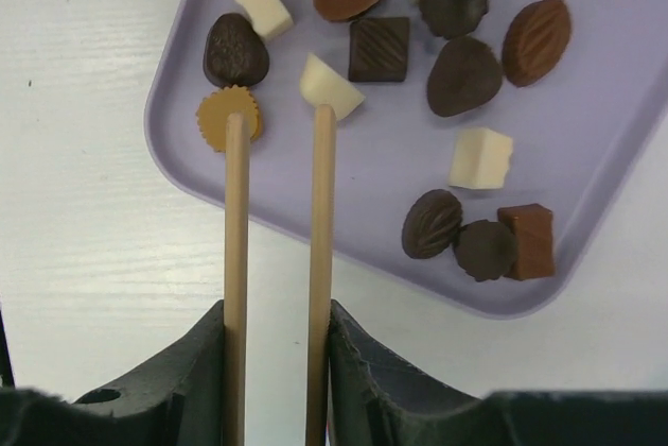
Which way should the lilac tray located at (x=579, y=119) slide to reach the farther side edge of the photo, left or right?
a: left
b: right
a
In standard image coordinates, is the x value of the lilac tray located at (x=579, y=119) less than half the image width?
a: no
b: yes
a
